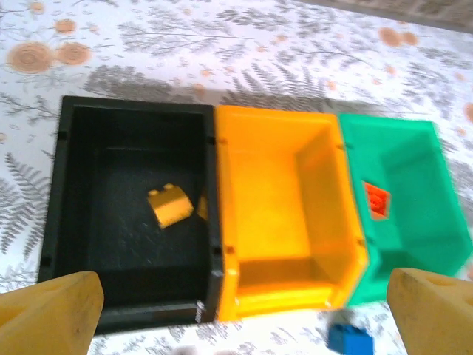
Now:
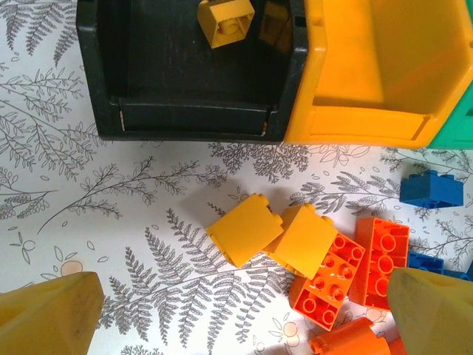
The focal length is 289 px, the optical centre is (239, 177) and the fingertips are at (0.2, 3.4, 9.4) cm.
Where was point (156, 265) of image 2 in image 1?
out of view
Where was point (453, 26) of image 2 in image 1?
[345, 223]
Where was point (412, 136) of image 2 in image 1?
[326, 301]
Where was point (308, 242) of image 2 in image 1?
out of view
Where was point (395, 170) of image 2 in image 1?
[323, 319]
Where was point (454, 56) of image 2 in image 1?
[348, 247]
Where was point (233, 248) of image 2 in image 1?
out of view
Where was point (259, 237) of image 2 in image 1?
out of view
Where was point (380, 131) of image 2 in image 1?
[298, 302]
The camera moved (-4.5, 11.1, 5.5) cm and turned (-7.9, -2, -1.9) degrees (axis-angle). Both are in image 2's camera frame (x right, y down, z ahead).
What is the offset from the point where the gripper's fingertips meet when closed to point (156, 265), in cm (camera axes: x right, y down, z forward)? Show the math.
Same point in image 1: out of view, so can't triangulate
Depth by eye ≈ 19.6 cm
Right of the camera = (x - centre x) * depth / focal length = (156 - 239) * 19.6 / 289 = -5.6 cm
Down from the camera = (y - centre y) * depth / focal length = (265 - 177) * 19.6 / 289 = 6.0 cm
From the fingertips = (right, down, depth) - fingertips = (-5.6, 6.0, 19.6) - (0.2, 3.4, 9.4) = (-5.8, 2.6, 10.2) cm
Between the fingers? no
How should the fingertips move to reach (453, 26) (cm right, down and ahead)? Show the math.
Same point in image 1: (345, 223)
Lens distortion: small
Without the rotation = (345, 223) rotated by (7.9, 2, 1.9) degrees = (354, 187)
Disparity in y = 187 - 26 = 161 px
Pixels from centre = 187 - 177 = 10 px
Depth = (focal length * move down - pixels from centre * move ahead) / disparity = (289 * 11.1 - 10 * 5.5) / 161 = (3207.9 - 55) / 161 = 3152.9 / 161 = 19.6 cm
Right of the camera ≈ 14.7 cm
Down from the camera ≈ -10.4 cm
From the fingertips = (right, down, depth) - fingertips = (14.7, -10.4, 19.6) - (0.2, 3.4, 9.4) = (14.5, -13.8, 10.2) cm
Between the fingers? no
